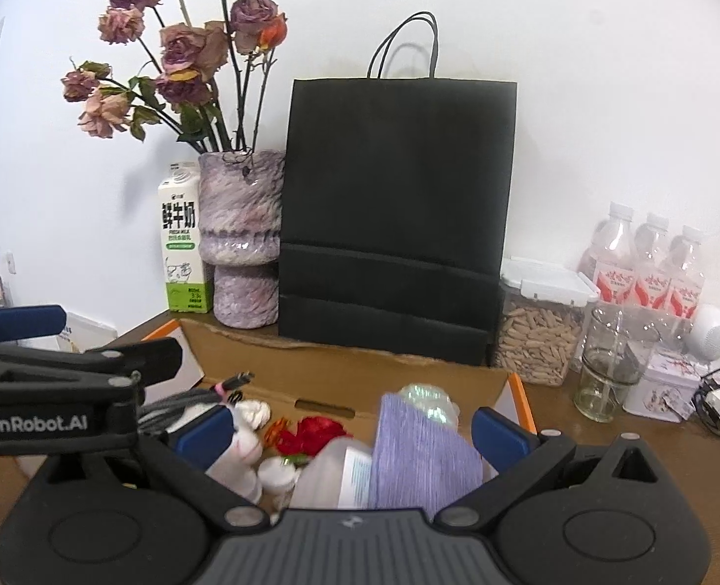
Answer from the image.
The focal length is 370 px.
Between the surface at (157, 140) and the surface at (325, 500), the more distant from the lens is the surface at (157, 140).
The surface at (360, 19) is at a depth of 16.4 inches.
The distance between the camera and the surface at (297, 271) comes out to 17.2 inches.
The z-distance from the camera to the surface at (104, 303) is 30.6 inches.
